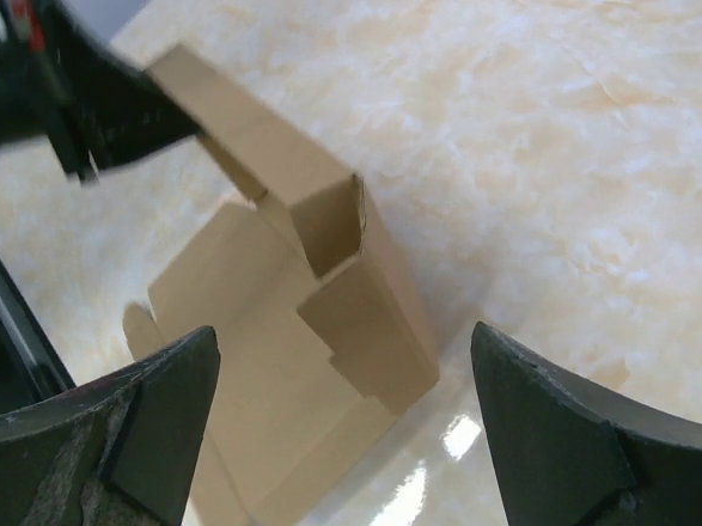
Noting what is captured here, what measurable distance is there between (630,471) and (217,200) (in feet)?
1.36

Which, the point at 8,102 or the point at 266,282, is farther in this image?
the point at 266,282

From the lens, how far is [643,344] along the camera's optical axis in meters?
0.28

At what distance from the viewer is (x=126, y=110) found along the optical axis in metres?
0.28

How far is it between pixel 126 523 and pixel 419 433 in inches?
9.24

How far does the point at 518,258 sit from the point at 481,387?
20.0cm

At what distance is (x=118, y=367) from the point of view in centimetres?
39.7

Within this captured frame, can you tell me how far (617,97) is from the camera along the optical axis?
0.34m

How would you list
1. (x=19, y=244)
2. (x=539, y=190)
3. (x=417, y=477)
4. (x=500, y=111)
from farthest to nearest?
(x=19, y=244)
(x=500, y=111)
(x=539, y=190)
(x=417, y=477)

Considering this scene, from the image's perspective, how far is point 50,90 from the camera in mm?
244

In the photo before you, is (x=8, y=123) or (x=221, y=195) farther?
(x=221, y=195)

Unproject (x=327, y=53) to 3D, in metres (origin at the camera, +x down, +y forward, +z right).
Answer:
(-0.207, 0.464, -0.023)

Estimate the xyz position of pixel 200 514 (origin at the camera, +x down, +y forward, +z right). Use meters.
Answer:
(0.170, 0.312, -0.102)

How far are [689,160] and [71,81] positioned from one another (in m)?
0.38

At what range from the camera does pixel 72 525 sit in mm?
71

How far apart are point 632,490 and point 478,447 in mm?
235

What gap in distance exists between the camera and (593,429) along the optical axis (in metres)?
0.08

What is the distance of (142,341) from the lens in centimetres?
39.3

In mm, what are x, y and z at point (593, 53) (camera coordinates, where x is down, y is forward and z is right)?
(-165, 365, 191)

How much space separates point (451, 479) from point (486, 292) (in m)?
0.12

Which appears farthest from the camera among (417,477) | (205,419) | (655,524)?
(417,477)

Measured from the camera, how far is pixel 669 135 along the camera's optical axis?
0.32 m

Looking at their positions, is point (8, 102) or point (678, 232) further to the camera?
point (678, 232)
